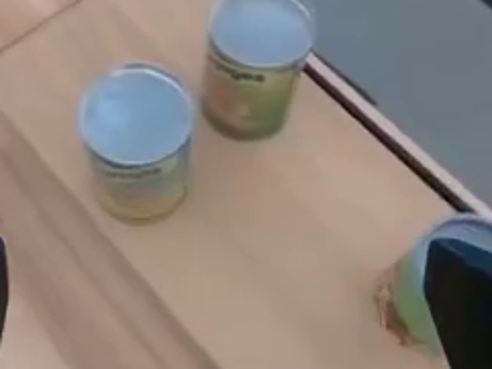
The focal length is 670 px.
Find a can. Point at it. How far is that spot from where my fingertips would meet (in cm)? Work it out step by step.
Where the fingertips would meet: pixel (230, 262), depth ≈ 10.9 cm
Can: pixel (135, 107), depth ≈ 39.4 cm
Ahead = object depth - fingertip depth = 39.4 - 10.9 = 28.5 cm
Right of the fingertips ≈ -2.8 cm
Down from the fingertips ≈ -4.3 cm
Distance = √(ahead² + right² + down²) = √(28.5² + (-2.8)² + (-4.3)²) = 29.0 cm
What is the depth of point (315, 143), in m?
0.49
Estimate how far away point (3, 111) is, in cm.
50.3
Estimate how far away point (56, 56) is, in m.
0.52
